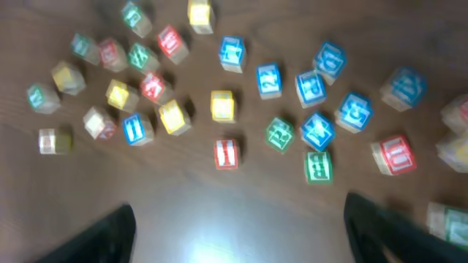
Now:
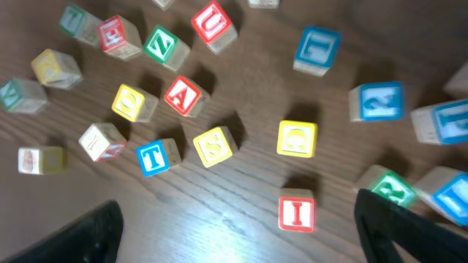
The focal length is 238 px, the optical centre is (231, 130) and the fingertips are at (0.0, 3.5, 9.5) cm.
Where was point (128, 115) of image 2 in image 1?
[118, 105]
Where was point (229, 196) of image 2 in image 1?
[187, 158]
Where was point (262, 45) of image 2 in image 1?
[205, 57]
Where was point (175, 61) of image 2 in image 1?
[149, 70]
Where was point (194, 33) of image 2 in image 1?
[161, 52]
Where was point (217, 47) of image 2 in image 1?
[176, 60]
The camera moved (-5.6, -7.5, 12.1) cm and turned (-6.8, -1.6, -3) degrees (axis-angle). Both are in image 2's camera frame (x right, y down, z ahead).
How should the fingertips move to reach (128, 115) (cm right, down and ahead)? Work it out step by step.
Match in image 1: (118, 105)
Lens distortion: small
With the camera's turn undone = (118, 105) rotated by (6.8, 1.6, 3) degrees = (126, 71)
Shift in y = 71 - 115 = -44 px
Pixels from centre = 71 - 130 = -59 px
Depth = (focal length × move down - pixels from centre × move ahead) / shift = (238 × (-7.5) - (-59) × 12.1) / (-44) = (-1785 - (-713.9)) / (-44) = -1071.1 / (-44) = 24.3 cm
Right of the camera = (x - centre x) × depth / focal length = (128 - 231) × 24.3 / 238 = -10.5 cm
Down from the camera = (y - centre y) × depth / focal length = (115 - 130) × 24.3 / 238 = -1.5 cm
Offset = (right, down, depth) - fingertips = (-10.5, -1.5, 24.3) - (0.0, 3.5, 9.5) = (-10.5, -5.0, 14.8) cm
Would closing now pinch that exact spot? no
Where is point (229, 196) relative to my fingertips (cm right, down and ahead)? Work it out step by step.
Match in image 1: (187, 158)
Lens distortion: small
With the camera's turn undone = (187, 158) rotated by (6.8, 1.6, 3) degrees = (193, 127)
Shift in y = 127 - 196 = -69 px
Pixels from centre = 127 - 130 = -3 px
Depth = (focal length × move down - pixels from centre × move ahead) / shift = (238 × (-7.5) - (-3) × 12.1) / (-69) = (-1785 - (-36.3)) / (-69) = -1748.7 / (-69) = 25.3 cm
Right of the camera = (x - centre x) × depth / focal length = (229 - 231) × 25.3 / 238 = -0.2 cm
Down from the camera = (y - centre y) × depth / focal length = (196 - 130) × 25.3 / 238 = 7.0 cm
Offset = (right, down, depth) - fingertips = (-0.2, 7.0, 25.3) - (0.0, 3.5, 9.5) = (-0.2, 3.5, 15.8) cm
Would closing now pinch that exact spot? no
